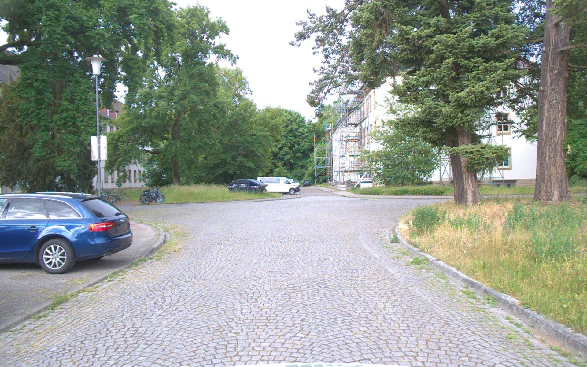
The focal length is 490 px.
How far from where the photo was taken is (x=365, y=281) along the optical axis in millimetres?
7676

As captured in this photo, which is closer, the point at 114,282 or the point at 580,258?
the point at 580,258

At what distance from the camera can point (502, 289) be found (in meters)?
6.74

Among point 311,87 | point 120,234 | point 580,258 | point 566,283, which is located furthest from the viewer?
point 311,87

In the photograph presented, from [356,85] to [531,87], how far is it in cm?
706

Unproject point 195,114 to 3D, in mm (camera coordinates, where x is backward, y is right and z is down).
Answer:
(-62117, -12942, -7894)

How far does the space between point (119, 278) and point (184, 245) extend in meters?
4.20

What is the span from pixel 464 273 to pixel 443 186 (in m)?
35.2

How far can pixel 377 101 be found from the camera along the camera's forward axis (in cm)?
5469

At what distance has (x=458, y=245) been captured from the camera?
399 inches

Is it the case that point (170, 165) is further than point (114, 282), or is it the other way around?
point (170, 165)

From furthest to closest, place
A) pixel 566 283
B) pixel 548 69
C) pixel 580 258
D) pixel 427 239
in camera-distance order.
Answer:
pixel 548 69 → pixel 427 239 → pixel 580 258 → pixel 566 283

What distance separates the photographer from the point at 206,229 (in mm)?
17207

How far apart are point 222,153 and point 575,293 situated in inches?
2729

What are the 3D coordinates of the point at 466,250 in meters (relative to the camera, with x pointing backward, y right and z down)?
(-9.27, 3.16, 1.26)

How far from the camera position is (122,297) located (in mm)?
7195

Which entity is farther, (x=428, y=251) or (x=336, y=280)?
(x=428, y=251)

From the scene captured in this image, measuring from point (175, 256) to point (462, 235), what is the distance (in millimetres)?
6407

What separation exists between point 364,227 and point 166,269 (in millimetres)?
8251

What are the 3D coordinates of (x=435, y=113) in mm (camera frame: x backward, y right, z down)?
(-16446, 4575, -2118)

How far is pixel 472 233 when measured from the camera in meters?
10.5

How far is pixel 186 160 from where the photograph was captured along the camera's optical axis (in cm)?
5856

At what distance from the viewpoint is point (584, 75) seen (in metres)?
18.1
